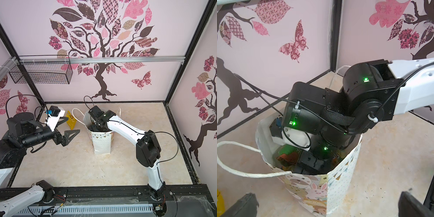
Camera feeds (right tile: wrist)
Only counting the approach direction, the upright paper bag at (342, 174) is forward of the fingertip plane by 150 millimeters.
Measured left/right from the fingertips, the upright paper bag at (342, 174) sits 37 millimeters to the right.
